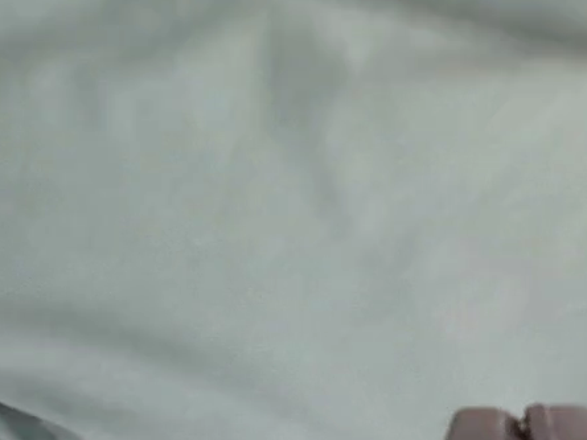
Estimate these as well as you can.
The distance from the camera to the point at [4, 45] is 37.3 centimetres.
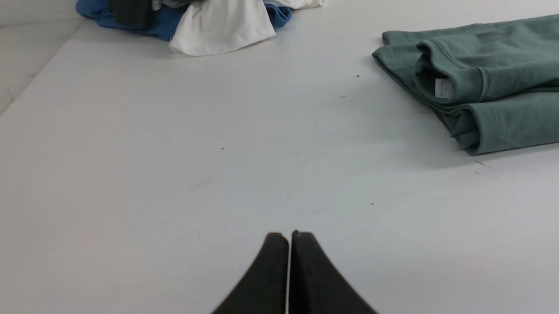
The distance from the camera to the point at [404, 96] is 42.1 centimetres.
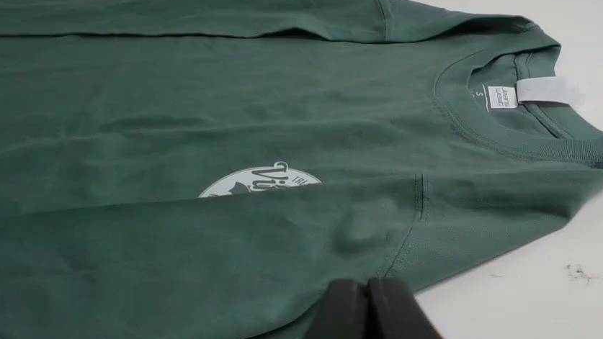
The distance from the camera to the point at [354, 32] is 56.3 centimetres.
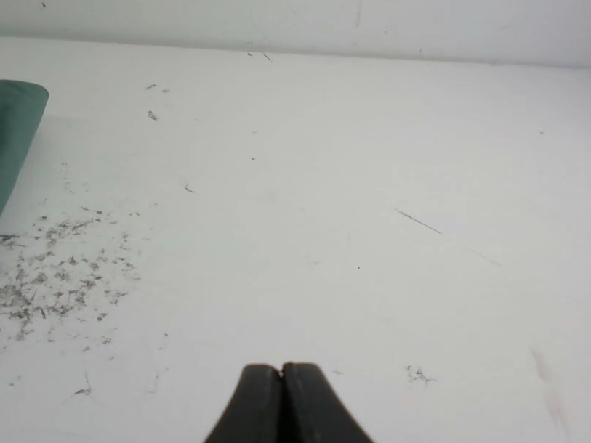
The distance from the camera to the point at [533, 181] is 52.1 centimetres.
